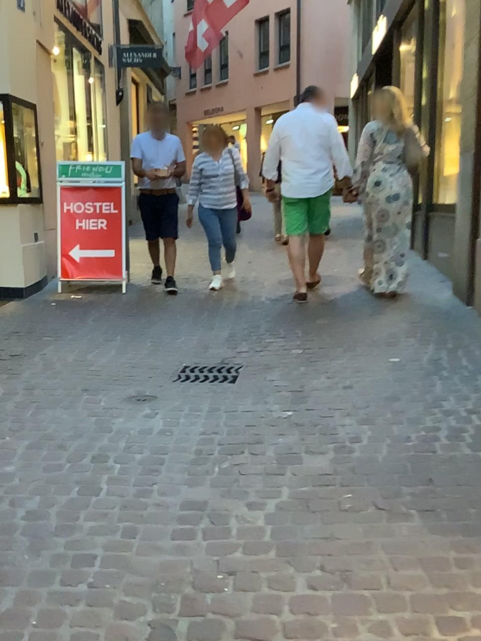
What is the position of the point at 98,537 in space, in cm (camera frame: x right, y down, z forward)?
(-48, 74, 264)

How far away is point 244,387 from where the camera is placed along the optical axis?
4.35 m

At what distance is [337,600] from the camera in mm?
2234

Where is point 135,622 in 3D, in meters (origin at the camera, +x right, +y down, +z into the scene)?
(-0.29, 0.84, 2.15)

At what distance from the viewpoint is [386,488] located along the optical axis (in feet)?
9.77

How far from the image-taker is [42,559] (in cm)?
248

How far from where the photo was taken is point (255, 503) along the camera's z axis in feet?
9.50

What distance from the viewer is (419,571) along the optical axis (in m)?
2.38

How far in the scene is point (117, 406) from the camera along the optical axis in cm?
404

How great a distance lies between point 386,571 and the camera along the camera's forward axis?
2.39 meters

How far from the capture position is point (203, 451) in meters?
3.41
